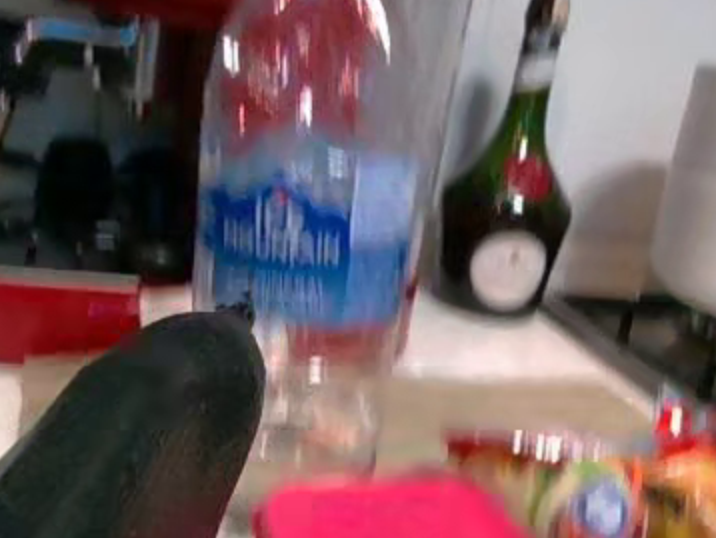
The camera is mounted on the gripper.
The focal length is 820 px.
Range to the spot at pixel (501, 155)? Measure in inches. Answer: Around 22.5 in
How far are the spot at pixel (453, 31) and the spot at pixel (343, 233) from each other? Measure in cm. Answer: Around 25.1 cm
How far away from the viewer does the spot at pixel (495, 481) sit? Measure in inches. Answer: Around 12.3 in
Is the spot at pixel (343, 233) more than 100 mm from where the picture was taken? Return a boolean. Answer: True
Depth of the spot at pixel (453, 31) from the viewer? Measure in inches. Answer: Around 16.7 in
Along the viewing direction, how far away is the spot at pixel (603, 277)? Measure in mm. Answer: Around 707 mm
